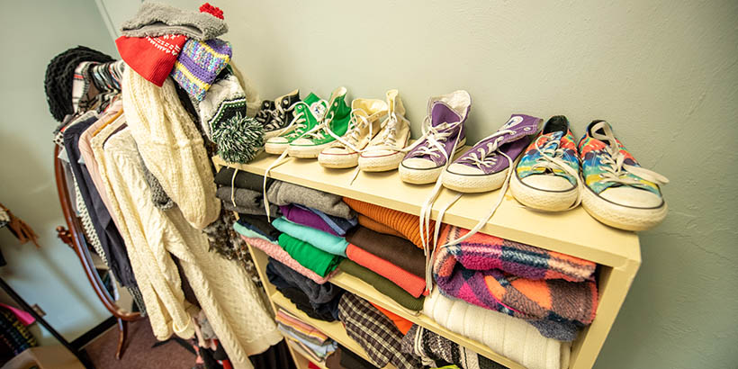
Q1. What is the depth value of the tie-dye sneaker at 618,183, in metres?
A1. 0.49 metres or so.

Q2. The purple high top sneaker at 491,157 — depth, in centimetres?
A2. Estimated at 64 centimetres.

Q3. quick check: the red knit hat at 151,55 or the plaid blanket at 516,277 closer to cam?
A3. The closer one is the plaid blanket.

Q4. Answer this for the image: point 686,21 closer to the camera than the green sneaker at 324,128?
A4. yes

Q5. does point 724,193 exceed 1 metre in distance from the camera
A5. no

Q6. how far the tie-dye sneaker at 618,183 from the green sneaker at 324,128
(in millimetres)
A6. Roughly 658 millimetres.

